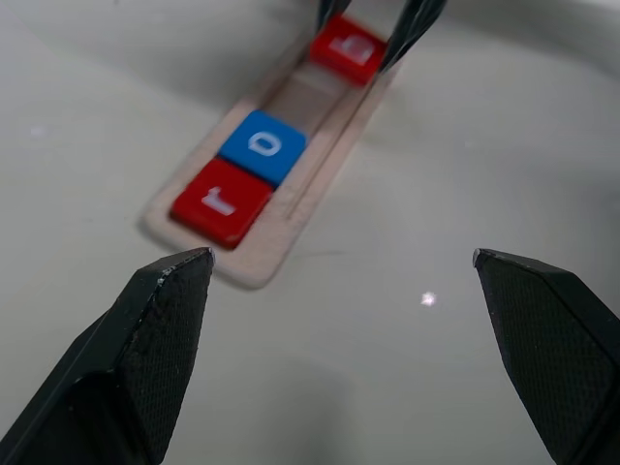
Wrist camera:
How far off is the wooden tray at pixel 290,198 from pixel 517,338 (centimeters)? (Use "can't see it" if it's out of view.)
10.9 centimetres
